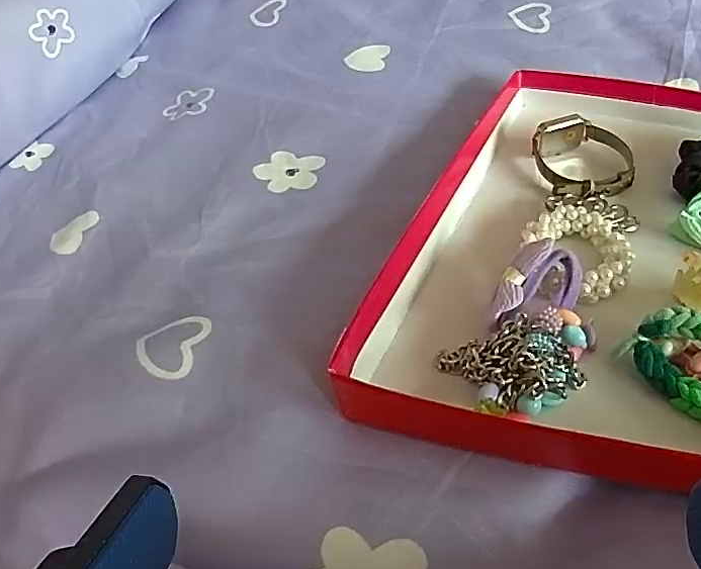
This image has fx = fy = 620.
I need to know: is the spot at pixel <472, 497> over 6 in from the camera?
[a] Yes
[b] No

a

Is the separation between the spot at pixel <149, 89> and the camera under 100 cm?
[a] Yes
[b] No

a

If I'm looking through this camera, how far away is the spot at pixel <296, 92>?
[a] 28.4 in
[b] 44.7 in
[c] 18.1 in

c

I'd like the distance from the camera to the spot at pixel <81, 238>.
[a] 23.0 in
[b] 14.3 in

b

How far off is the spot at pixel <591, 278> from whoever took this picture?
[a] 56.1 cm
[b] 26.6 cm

b

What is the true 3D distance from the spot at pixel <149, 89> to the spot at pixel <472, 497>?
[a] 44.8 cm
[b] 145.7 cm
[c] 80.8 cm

a

